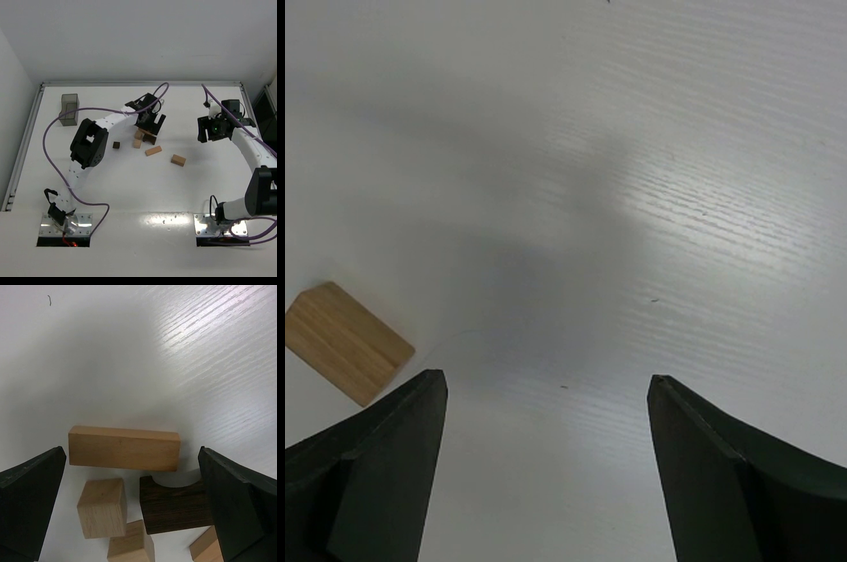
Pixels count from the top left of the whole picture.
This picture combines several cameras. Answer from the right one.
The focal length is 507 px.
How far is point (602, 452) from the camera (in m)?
0.28
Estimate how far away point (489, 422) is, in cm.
28.1
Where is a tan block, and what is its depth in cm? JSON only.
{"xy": [340, 341], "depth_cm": 24.7}
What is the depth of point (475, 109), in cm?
24.0
